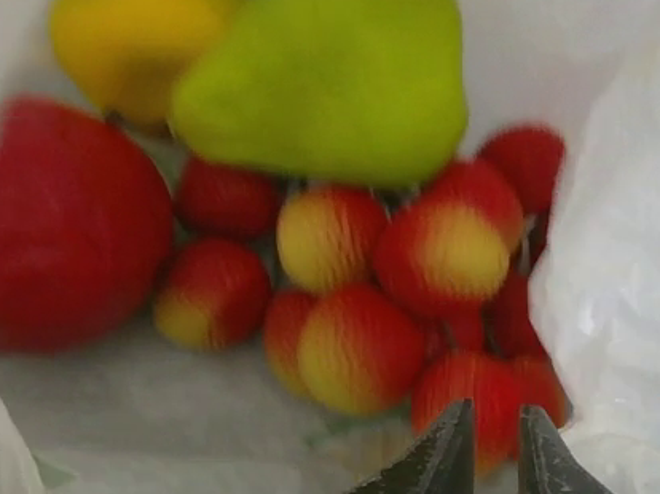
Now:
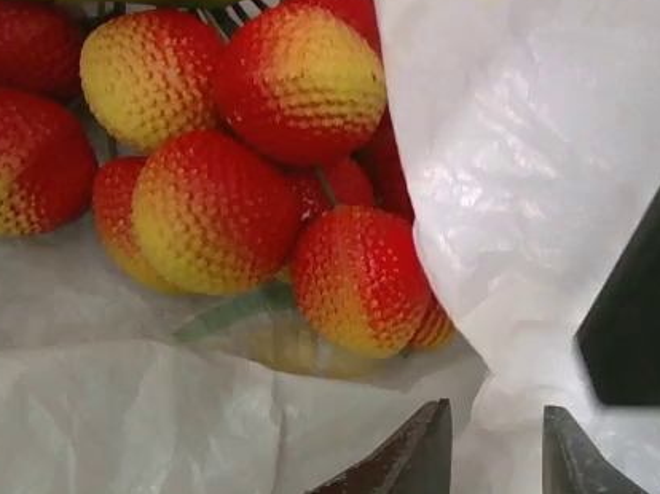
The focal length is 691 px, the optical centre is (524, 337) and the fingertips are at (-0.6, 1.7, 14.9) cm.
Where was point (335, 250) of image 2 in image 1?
[450, 383]
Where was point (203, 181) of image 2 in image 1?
[355, 323]
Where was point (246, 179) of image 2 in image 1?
[387, 324]
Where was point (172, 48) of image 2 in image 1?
[347, 220]
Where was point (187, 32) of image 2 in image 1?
[360, 209]
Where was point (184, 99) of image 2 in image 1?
[350, 259]
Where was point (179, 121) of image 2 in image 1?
[343, 276]
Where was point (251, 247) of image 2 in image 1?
[382, 376]
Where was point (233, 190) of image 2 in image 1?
[376, 332]
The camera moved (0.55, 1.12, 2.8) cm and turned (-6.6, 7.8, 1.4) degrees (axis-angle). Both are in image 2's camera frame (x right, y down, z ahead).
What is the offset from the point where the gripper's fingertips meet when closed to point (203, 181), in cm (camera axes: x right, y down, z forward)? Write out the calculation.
In image 1: (355, 323)
Lens distortion: small
With the camera's turn undone = (355, 323) rotated by (6.6, -7.8, -1.4) degrees = (248, 246)
Shift in y = 246 - 181 = 65 px
Pixels from centre = 246 - 337 = -91 px
Depth = (focal length * move down - pixels from centre * move ahead) / shift = (691 * 1.12 - (-91) * 2.8) / 65 = (773.92 - (-254.8)) / 65 = 1028.72 / 65 = 15.8 cm
Right of the camera = (x - centre x) * depth / focal length = (203 - 524) * 15.8 / 691 = -7.3 cm
Down from the camera = (y - centre y) * depth / focal length = (181 - 337) * 15.8 / 691 = -3.6 cm
Offset = (right, down, depth) - fingertips = (-7.3, -3.6, 15.8) - (-0.6, 1.7, 14.9) = (-6.7, -5.3, 0.9) cm
Between the fingers? no
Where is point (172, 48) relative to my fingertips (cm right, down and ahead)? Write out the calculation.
In image 1: (347, 220)
Lens distortion: small
With the camera's turn undone = (347, 220) rotated by (6.6, -7.8, -1.4) degrees = (232, 134)
Shift in y = 134 - 48 = 86 px
Pixels from centre = 134 - 337 = -203 px
Depth = (focal length * move down - pixels from centre * move ahead) / shift = (691 * 1.12 - (-203) * 2.8) / 86 = (773.92 - (-568.4)) / 86 = 1342.32 / 86 = 15.6 cm
Right of the camera = (x - centre x) * depth / focal length = (172 - 524) * 15.6 / 691 = -7.9 cm
Down from the camera = (y - centre y) * depth / focal length = (48 - 337) * 15.6 / 691 = -6.5 cm
Offset = (right, down, depth) - fingertips = (-7.9, -6.5, 15.6) - (-0.6, 1.7, 14.9) = (-7.3, -8.2, 0.7) cm
Between the fingers? no
